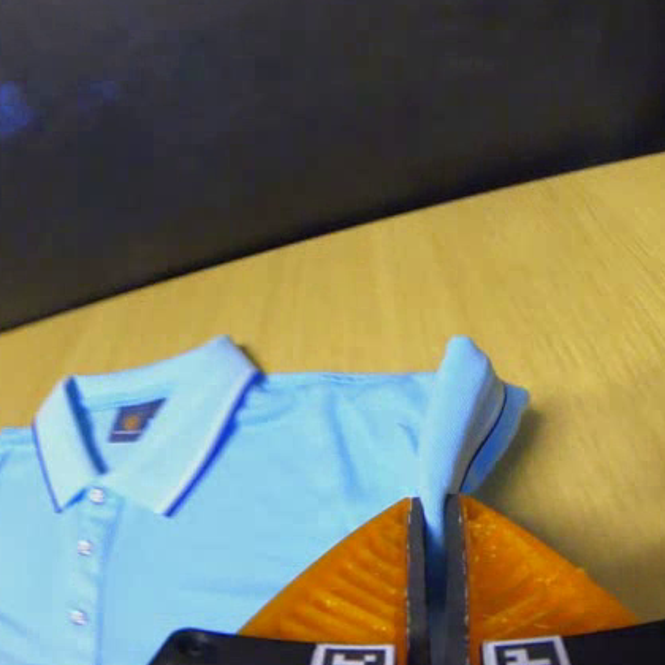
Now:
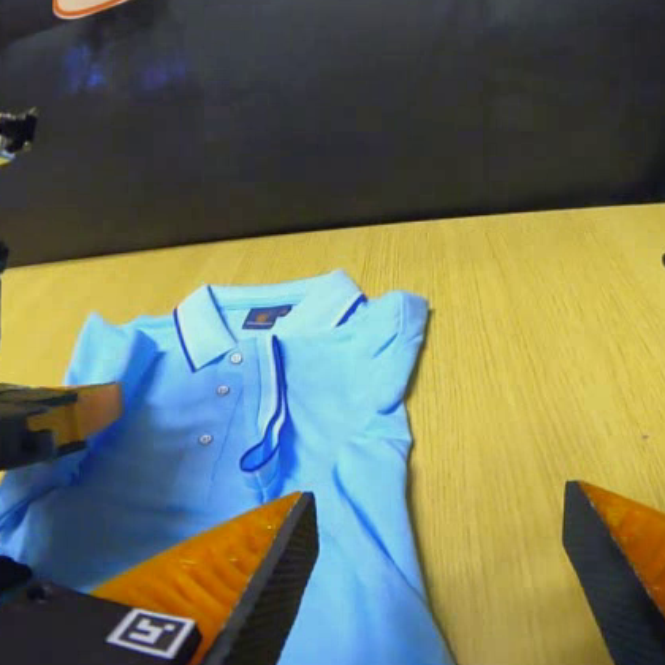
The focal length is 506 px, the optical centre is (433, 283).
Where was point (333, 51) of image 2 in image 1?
[159, 18]
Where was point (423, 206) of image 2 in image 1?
[340, 209]
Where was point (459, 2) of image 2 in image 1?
out of view
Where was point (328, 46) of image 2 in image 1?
[151, 14]
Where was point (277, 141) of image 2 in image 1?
[120, 159]
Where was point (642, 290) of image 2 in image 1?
out of view
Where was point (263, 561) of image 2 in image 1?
on the gripper
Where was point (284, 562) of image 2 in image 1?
on the gripper
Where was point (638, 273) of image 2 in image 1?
out of view
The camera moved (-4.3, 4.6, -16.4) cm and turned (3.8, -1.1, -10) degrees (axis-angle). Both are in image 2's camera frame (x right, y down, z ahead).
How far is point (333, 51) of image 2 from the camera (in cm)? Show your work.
Same point in image 1: (159, 18)
Lens distortion: too large to triangulate
Estimated depth ~ 43.5 cm
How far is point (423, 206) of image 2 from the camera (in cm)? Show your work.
Same point in image 1: (340, 209)
Lens distortion: too large to triangulate
Estimated depth ~ 55.0 cm
